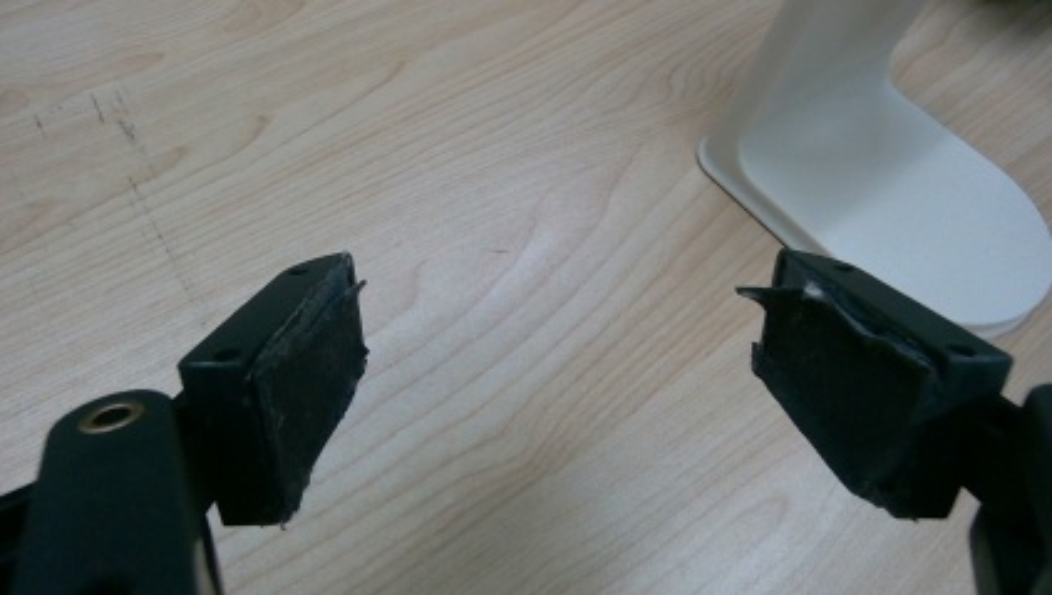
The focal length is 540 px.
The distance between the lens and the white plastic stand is 222 millimeters.
